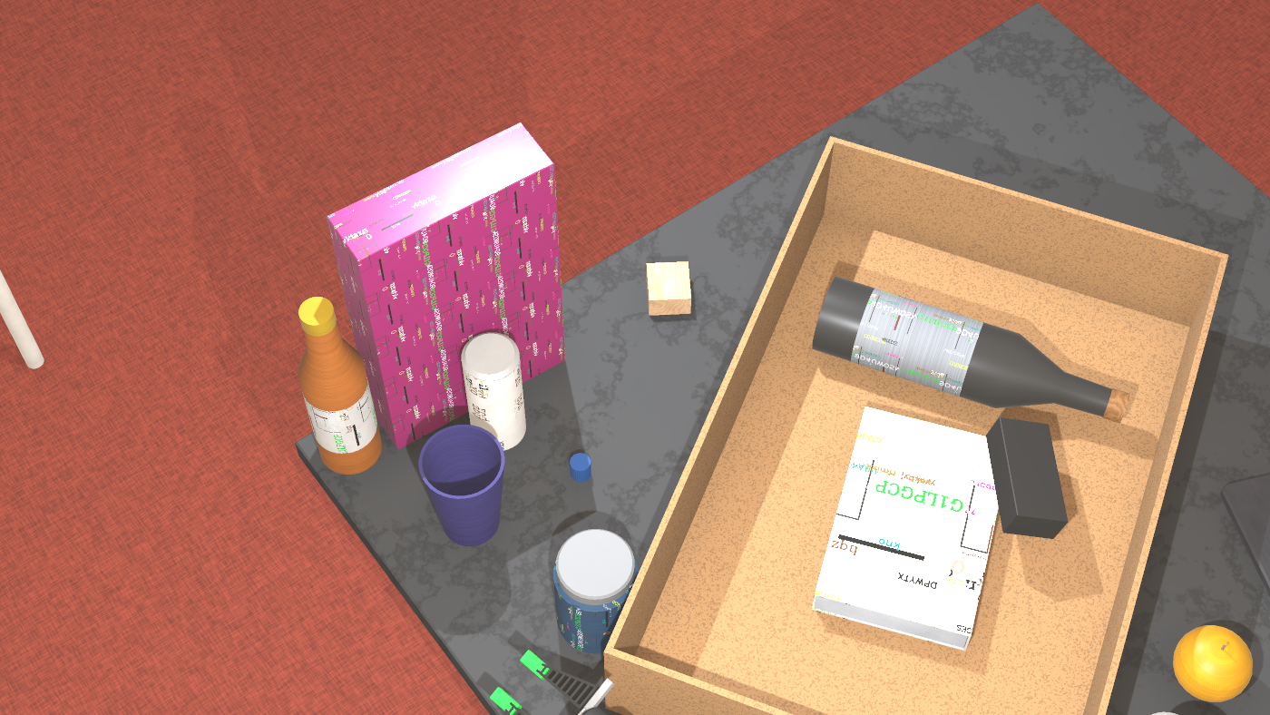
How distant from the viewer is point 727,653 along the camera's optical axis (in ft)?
5.348

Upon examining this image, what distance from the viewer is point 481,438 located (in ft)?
5.381

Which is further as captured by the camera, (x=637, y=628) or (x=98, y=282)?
(x=98, y=282)

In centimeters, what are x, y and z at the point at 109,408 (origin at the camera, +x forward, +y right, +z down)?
(286.5, -83.1, 8.1)

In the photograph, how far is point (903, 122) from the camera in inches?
77.88

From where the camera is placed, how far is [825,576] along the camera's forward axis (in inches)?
64.50

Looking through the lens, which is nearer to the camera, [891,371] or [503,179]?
[503,179]

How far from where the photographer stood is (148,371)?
290.4 centimetres

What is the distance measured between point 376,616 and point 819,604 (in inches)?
46.09

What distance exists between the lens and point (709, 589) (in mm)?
1665

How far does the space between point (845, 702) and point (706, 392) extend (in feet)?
1.136

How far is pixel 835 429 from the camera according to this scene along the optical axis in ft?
5.773

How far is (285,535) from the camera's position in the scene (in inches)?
107.94

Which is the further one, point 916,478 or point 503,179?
point 916,478

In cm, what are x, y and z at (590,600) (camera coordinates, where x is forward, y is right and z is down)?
(154.2, -3.8, 20.6)

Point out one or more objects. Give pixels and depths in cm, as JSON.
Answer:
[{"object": "bottle", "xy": [337, 393], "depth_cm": 161.8}, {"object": "box", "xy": [452, 276], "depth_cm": 158.7}]

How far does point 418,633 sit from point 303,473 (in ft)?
1.094

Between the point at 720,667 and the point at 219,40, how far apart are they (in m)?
2.057
